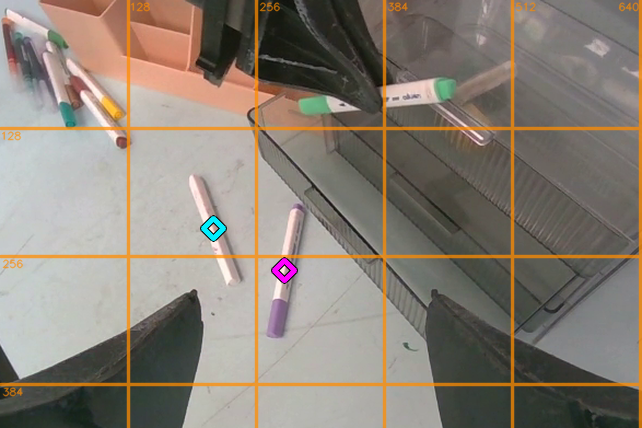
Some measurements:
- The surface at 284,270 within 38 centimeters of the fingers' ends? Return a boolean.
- true
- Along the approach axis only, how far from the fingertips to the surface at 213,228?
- 20.3 centimeters
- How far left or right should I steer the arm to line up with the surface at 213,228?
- left: 9.2 centimeters
